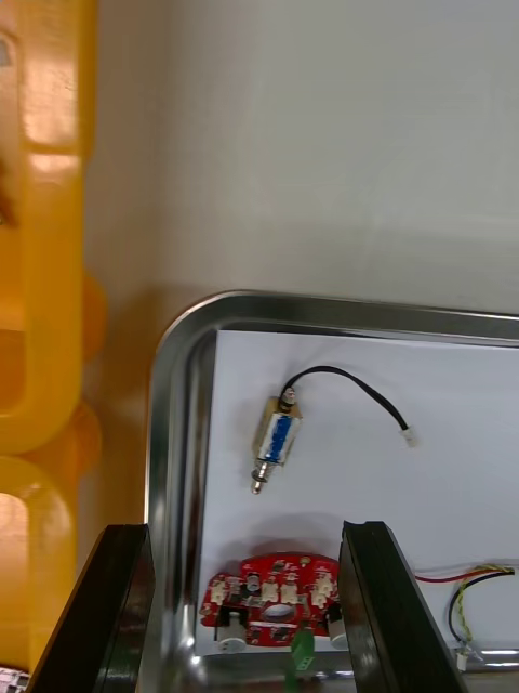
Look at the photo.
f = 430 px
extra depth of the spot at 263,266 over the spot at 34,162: 8.1 centimeters
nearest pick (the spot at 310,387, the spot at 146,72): the spot at 146,72
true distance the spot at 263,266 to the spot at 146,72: 9.1 centimeters
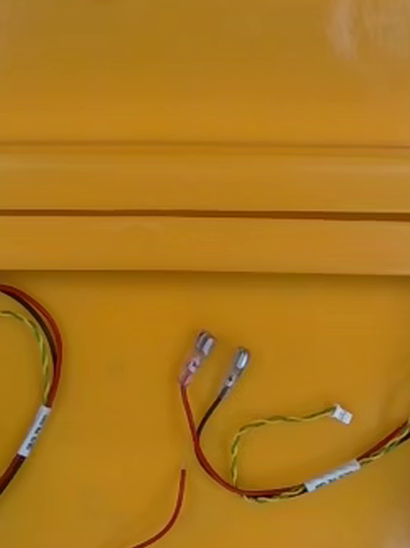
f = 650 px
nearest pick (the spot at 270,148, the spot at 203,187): the spot at 203,187
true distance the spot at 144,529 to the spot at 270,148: 16.3 centimeters
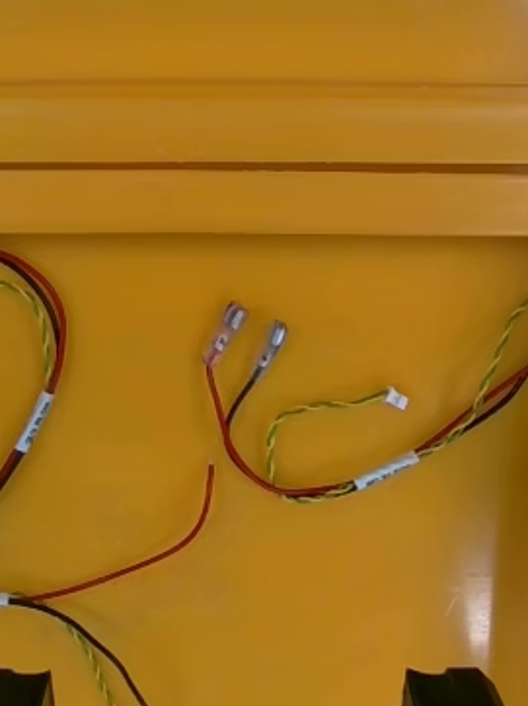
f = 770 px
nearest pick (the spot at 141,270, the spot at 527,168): the spot at 527,168
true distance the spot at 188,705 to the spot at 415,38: 25.6 centimeters
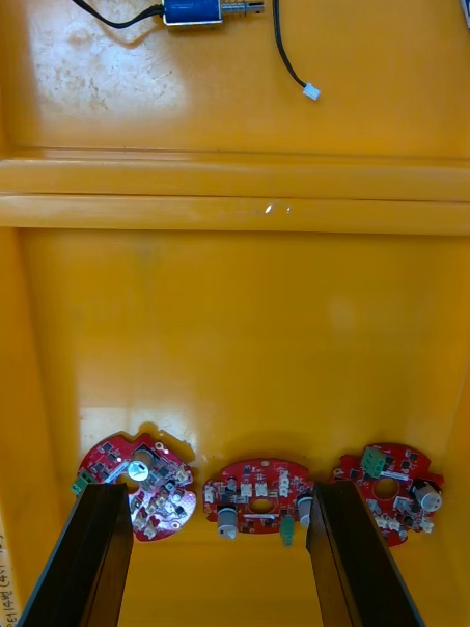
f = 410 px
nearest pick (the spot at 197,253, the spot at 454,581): the spot at 197,253
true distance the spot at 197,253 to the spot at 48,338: 11.7 centimeters
